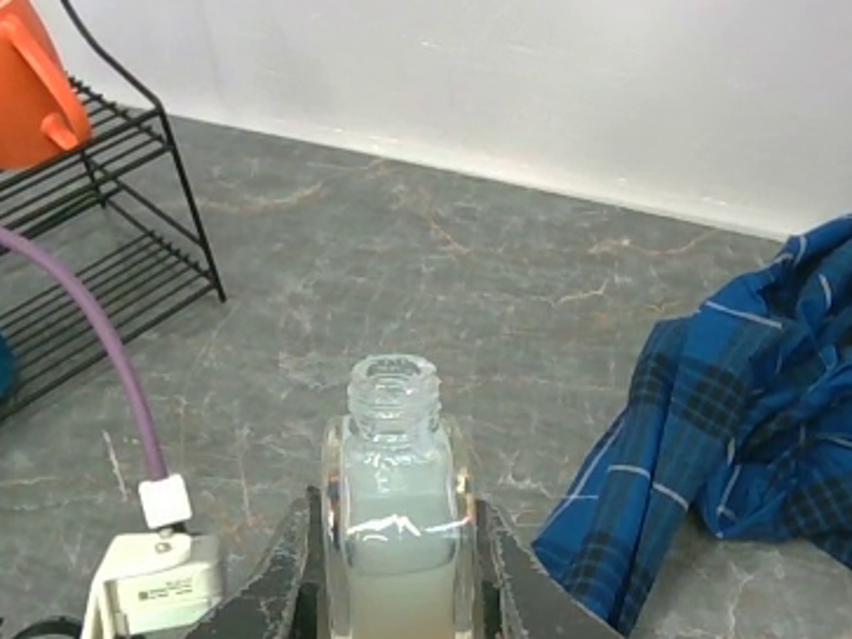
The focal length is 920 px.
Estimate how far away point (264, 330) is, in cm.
69.6
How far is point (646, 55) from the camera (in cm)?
70.1
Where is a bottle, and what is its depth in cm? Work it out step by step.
Position in the image: (395, 475)
Endpoints: (328, 531), (473, 527)
Span in the image = sqrt((473 - 328)^2 + (531 - 527)^2) = 145 px
Actual span: about 2.0 cm
Distance = focal length * actual span / span in the image = 920 * 2.0 / 145 = 12.7 cm
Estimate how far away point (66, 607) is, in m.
0.541
